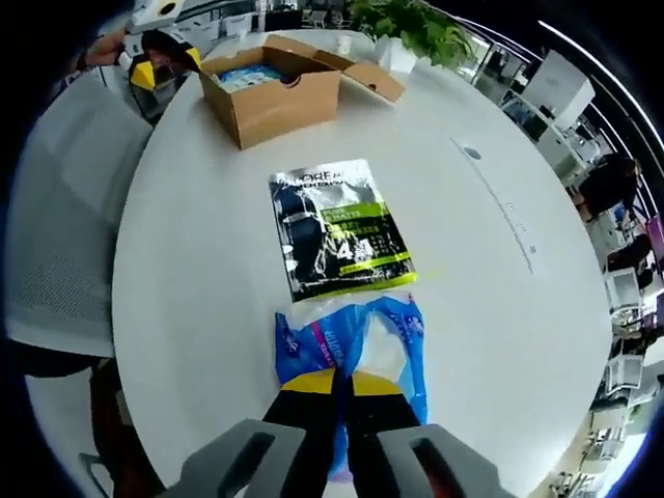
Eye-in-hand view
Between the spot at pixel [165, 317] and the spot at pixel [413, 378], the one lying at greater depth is the spot at pixel [165, 317].
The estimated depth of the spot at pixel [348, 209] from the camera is 8.9 inches.
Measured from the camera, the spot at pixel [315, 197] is 8.9 inches away.
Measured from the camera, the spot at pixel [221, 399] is 5.6 inches away.
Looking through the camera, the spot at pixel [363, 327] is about 4.6 inches away.
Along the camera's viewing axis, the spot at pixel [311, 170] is 9.5 inches out.
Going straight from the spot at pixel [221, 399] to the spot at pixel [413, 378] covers 6.2 inches.
